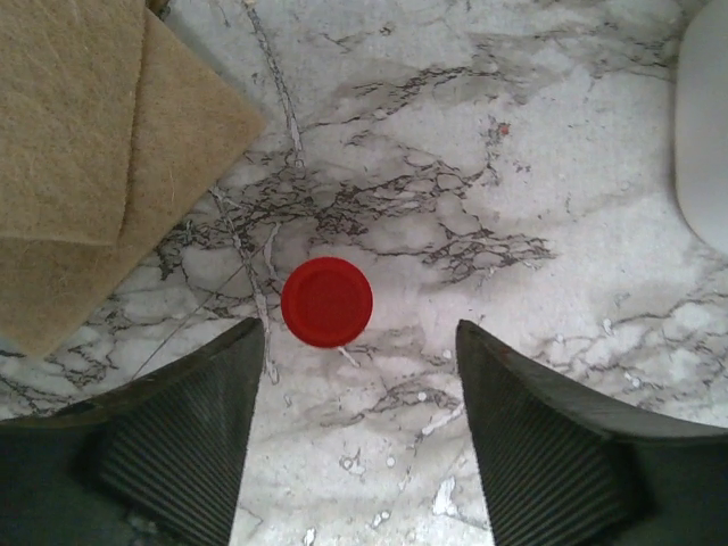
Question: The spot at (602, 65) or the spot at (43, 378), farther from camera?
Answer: spot at (602, 65)

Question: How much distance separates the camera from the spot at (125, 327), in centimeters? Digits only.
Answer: 20.3

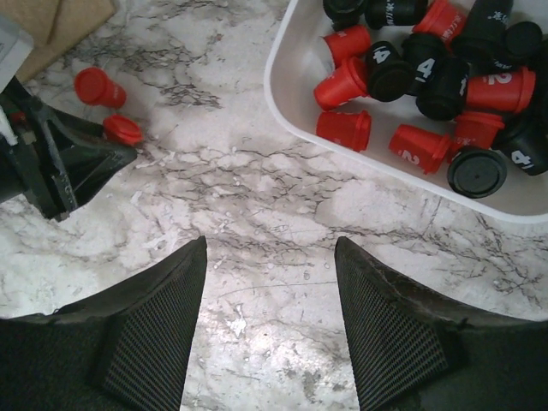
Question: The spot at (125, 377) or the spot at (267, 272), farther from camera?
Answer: spot at (267, 272)

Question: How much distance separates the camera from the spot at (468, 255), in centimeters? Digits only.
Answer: 29.4

